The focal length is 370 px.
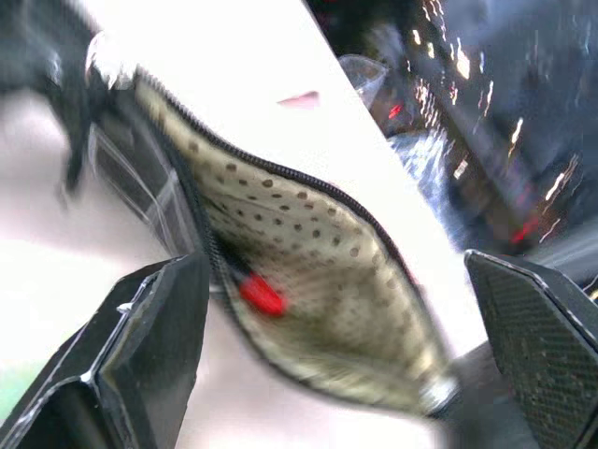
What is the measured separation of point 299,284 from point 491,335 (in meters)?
0.08

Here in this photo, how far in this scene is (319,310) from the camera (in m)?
0.16

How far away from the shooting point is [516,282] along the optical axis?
0.257ft

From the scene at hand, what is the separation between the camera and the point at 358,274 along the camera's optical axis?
139 mm

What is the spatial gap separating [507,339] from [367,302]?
6.1 cm

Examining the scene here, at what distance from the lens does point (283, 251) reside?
0.460 feet

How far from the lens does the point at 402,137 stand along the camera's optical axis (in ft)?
2.79

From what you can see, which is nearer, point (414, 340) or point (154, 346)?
point (154, 346)

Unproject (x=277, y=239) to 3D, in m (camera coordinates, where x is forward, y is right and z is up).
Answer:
(0.135, -0.007, -0.005)

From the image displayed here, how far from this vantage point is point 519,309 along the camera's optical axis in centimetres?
7.8

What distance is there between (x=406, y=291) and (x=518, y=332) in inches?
2.12

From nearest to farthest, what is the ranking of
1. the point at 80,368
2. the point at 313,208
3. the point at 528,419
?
the point at 80,368
the point at 528,419
the point at 313,208

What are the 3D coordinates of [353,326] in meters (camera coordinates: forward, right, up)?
(0.149, 0.024, -0.041)

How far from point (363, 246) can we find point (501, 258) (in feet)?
0.17

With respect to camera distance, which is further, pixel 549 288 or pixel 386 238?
pixel 386 238

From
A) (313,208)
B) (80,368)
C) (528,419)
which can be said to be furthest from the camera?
(313,208)

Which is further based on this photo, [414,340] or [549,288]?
[414,340]

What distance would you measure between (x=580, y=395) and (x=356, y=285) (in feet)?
0.28

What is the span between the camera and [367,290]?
0.459 feet

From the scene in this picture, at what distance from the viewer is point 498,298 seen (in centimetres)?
8.7

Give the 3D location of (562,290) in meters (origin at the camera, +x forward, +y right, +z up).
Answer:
(0.070, 0.051, -0.012)

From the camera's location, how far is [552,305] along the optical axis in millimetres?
68

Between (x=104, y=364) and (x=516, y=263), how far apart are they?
0.08 metres
